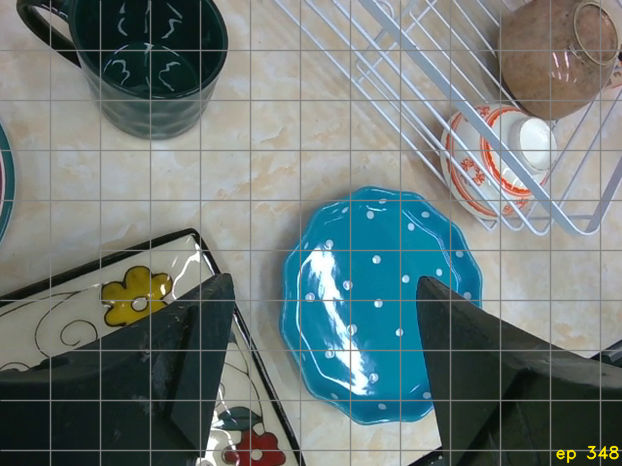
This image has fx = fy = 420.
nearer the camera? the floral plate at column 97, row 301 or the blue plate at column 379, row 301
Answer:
the floral plate
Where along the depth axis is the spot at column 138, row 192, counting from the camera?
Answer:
31.7cm
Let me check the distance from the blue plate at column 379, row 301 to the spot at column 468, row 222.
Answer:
13.7cm
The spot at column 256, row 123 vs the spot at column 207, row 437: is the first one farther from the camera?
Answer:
yes
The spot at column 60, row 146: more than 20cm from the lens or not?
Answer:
yes
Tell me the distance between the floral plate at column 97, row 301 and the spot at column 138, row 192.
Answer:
8.4cm
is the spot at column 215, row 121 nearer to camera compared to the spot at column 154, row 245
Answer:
no
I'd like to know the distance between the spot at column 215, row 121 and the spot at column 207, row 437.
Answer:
27.5cm
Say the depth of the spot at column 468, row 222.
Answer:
42.4cm
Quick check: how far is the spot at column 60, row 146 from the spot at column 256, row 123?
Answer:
14.7cm
